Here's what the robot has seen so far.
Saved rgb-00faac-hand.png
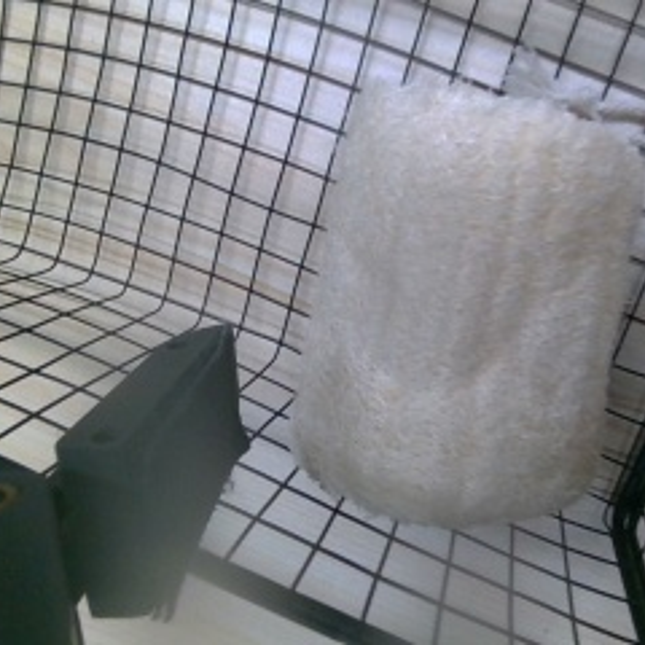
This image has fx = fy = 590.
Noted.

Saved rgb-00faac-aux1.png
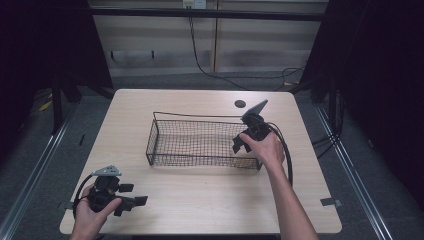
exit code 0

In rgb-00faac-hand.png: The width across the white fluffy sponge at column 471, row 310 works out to 2 in.
